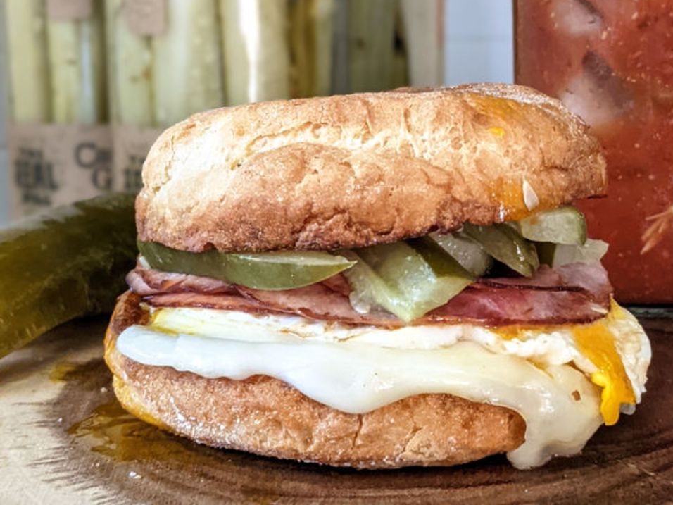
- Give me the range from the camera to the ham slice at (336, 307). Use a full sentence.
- Seen from the camera, the ham slice at (336, 307) lies at a depth of 14.3 in.
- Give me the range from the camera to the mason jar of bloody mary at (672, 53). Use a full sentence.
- Seen from the camera, the mason jar of bloody mary at (672, 53) lies at a depth of 17.6 in.
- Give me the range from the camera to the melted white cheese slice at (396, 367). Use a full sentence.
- Seen from the camera, the melted white cheese slice at (396, 367) lies at a depth of 14.0 in.
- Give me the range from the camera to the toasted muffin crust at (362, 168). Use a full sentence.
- Seen from the camera, the toasted muffin crust at (362, 168) lies at a depth of 13.9 in.
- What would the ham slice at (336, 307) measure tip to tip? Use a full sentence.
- End to end, the ham slice at (336, 307) spans about 4.2 in.
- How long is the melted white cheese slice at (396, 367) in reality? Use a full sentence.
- The object referred to as the melted white cheese slice at (396, 367) is roughly 4.5 in long.
